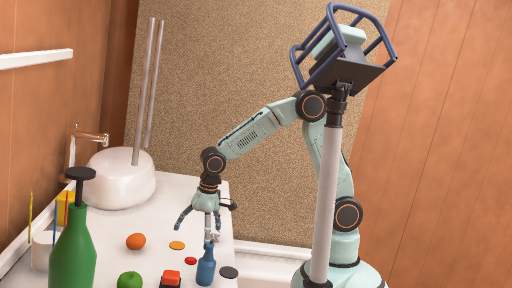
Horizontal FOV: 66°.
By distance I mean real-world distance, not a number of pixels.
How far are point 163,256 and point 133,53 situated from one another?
3.878 feet

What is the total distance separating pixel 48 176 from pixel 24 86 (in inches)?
18.74

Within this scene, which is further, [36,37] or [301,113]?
[36,37]

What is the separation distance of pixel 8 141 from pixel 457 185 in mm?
2553

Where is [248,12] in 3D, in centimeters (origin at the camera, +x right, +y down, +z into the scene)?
(-3.9, -68.8, 206.2)

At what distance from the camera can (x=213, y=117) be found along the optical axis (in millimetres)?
2191

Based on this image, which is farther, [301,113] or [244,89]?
[244,89]

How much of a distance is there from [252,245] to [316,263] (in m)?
1.262

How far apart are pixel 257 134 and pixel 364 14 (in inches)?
17.93

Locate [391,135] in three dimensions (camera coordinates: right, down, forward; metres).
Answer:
(0.855, -0.054, 2.486)

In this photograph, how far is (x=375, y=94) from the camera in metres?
2.405

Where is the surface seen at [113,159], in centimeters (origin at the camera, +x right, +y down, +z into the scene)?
(-61.4, 6.7, 169.9)

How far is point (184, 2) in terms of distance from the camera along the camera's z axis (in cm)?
201.8

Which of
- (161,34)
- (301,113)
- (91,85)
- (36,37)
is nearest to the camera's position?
(301,113)

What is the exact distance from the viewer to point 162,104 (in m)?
2.144

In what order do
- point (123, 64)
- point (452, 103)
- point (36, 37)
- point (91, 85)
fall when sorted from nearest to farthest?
1. point (36, 37)
2. point (91, 85)
3. point (123, 64)
4. point (452, 103)

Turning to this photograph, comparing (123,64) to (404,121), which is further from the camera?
(404,121)

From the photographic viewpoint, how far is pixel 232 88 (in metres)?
2.159

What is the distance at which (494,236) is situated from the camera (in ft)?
9.074

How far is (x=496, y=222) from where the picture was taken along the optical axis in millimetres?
2737

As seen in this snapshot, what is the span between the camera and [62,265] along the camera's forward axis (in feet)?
3.119

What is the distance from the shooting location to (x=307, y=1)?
2.077 m

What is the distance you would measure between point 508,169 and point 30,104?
2792 mm
